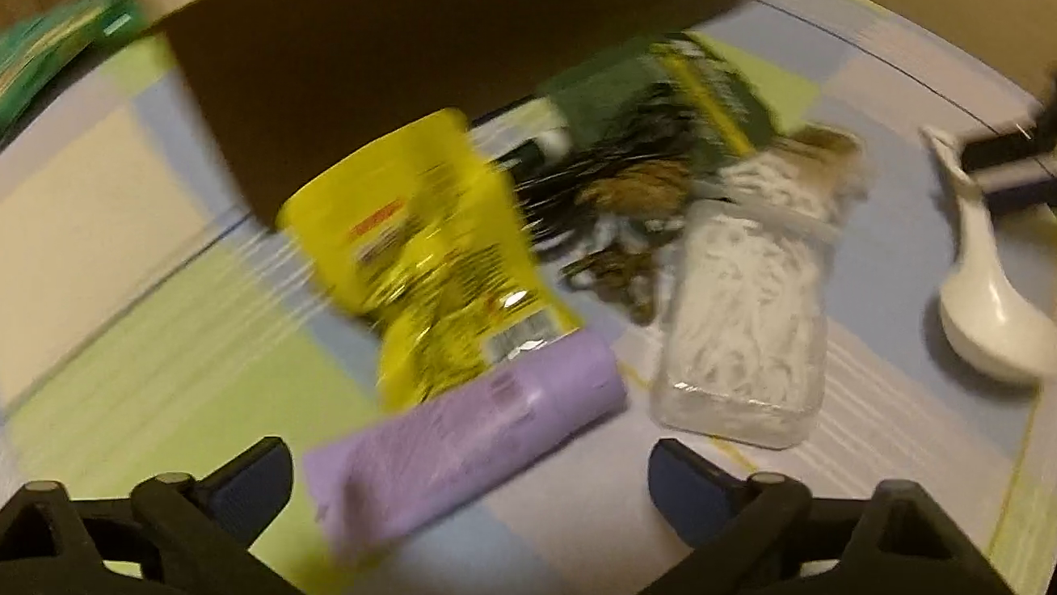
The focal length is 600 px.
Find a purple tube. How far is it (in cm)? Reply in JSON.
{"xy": [468, 432], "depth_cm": 18.0}
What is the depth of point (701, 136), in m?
0.25
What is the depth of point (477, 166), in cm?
21.4
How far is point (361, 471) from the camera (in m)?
0.18
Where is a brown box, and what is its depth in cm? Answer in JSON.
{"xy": [452, 26], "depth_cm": 23.8}
